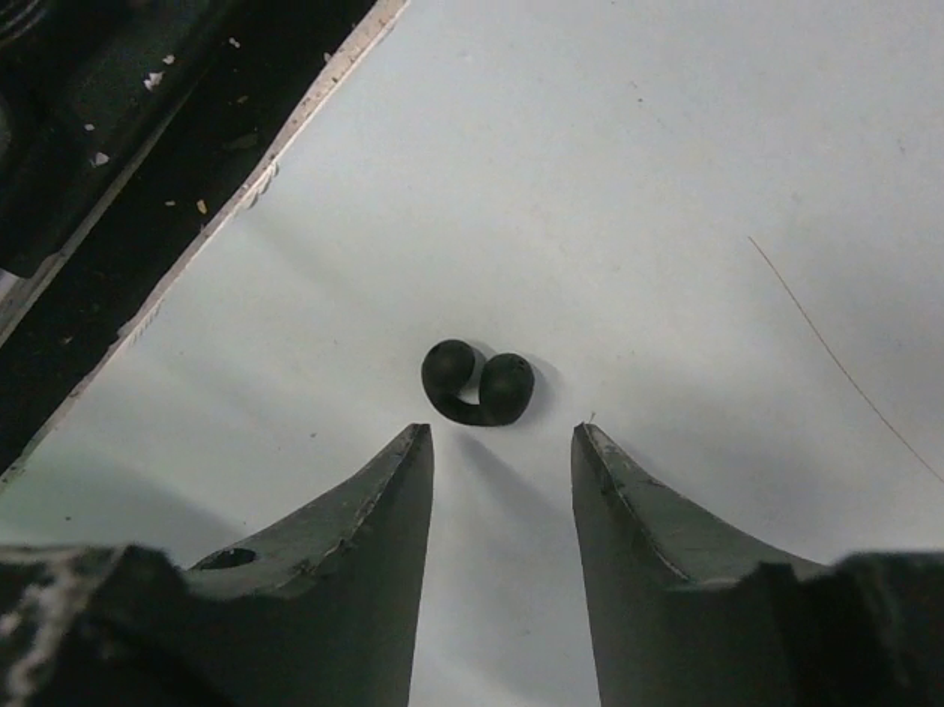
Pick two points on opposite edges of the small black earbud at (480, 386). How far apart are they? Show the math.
Real span ~ 2.7 cm
Endpoints: (421, 372), (529, 399)
Span in pixels = sqrt((529 - 421)**2 + (399 - 372)**2) = 111 px
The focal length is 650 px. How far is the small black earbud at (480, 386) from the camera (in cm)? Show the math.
Distance from the camera = focal length * real span / span in pixels = 650 * 2.7 / 111 = 15.8 cm
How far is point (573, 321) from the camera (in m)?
0.162
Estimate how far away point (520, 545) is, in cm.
19.1
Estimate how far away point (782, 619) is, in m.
0.044
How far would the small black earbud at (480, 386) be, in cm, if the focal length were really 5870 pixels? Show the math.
Distance from the camera = focal length * real span / span in pixels = 5870 * 2.7 / 111 = 142.8 cm
